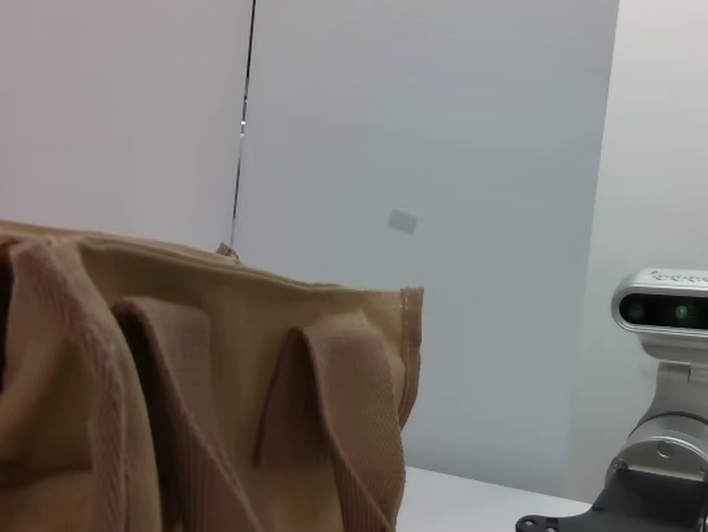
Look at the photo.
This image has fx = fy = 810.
Verify: pixel [73, 135] has smaller depth from the camera than pixel [698, 28]. True or false?
=> True.
Verify: pixel [593, 422] has smaller depth from the camera than pixel [439, 1]. True or false?
=> False.
Verify: pixel [670, 162] has smaller depth from the camera than pixel [374, 5]. True or false?
=> False.
Along the viewing direction, how far away is pixel [375, 59]?
=> 0.895 metres.
What distance is there between pixel [593, 422] and pixel [670, 162]?
=> 0.493 metres.
